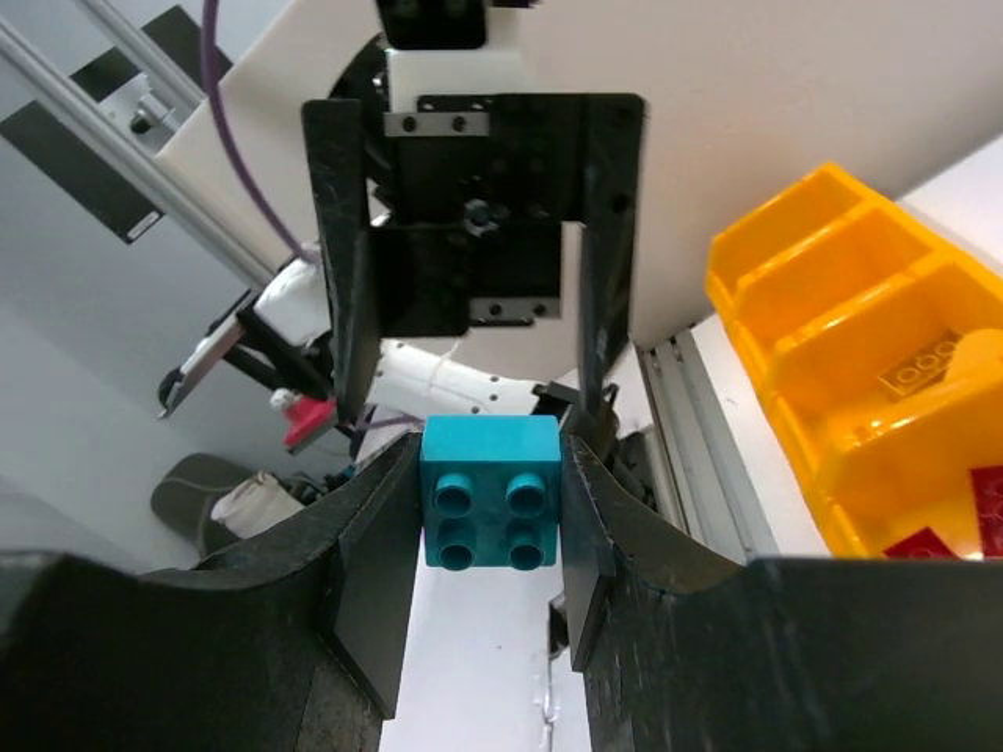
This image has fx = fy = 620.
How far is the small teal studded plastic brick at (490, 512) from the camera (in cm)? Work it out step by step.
True span ≈ 3.4 cm
Edge pixels: (490, 417), (490, 566)
Span in the image = 566 - 417 = 149 px
Depth = focal length × true span / span in the image = 620 × 3.4 / 149 = 14.1 cm
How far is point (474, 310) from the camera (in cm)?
27.5
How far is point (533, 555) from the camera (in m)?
0.142
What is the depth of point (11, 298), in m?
2.361
